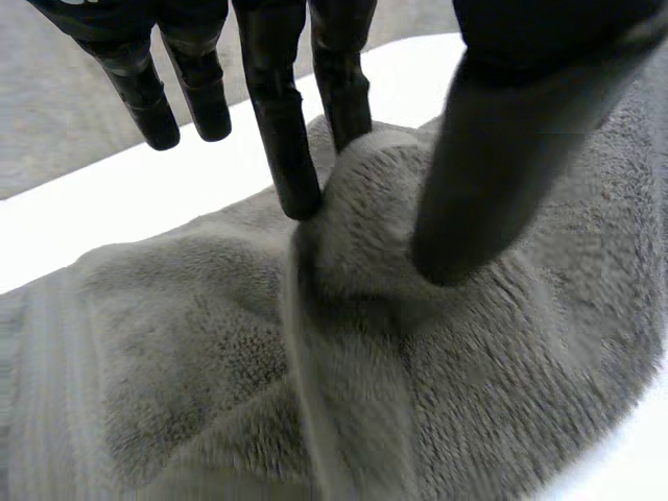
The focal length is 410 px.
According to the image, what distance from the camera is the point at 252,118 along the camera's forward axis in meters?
0.612

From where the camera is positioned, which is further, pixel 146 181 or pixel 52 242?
pixel 146 181

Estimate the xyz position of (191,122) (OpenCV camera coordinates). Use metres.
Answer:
(-0.230, -0.211, 0.655)

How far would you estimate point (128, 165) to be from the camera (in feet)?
1.783

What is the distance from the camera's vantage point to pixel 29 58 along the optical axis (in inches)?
19.98

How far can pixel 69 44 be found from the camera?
52.9cm

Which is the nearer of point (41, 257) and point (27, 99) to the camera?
point (41, 257)

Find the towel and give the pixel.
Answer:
[189,344]

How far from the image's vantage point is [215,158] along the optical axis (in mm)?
505

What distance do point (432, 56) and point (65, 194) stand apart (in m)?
0.622

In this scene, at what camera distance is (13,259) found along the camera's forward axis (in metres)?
0.389

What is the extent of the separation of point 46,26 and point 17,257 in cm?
31.7

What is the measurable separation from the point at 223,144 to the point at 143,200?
14.6cm

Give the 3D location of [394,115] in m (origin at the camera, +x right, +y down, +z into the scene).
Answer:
(0.079, -0.186, 0.549)

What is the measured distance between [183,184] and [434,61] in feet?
1.625

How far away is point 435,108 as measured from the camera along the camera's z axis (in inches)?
21.63

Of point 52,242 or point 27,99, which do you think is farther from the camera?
point 27,99

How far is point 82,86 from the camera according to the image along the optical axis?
1.809 feet
